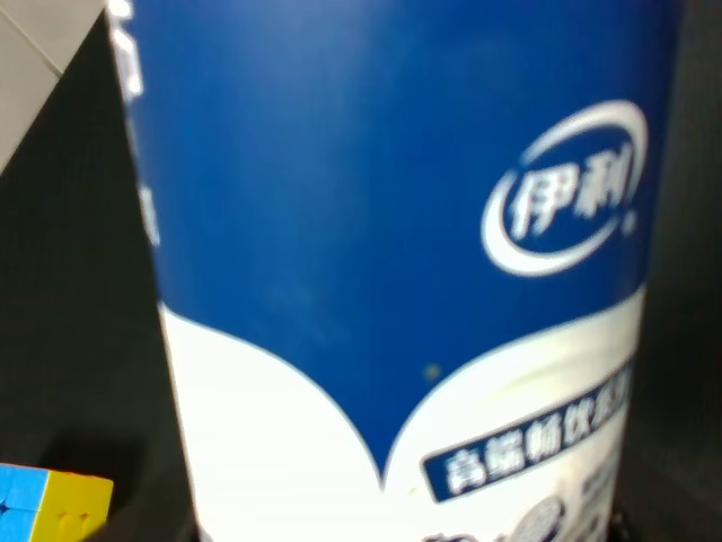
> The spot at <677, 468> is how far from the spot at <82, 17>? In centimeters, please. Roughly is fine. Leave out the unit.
51
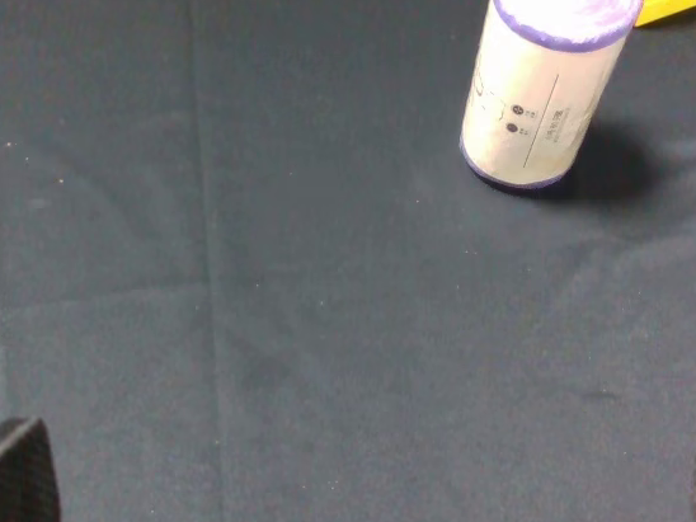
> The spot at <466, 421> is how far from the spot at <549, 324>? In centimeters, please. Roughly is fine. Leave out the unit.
7
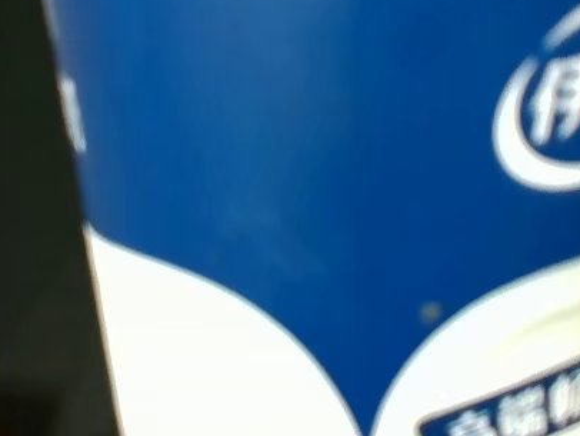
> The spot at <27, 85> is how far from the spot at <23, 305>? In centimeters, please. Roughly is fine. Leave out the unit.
12
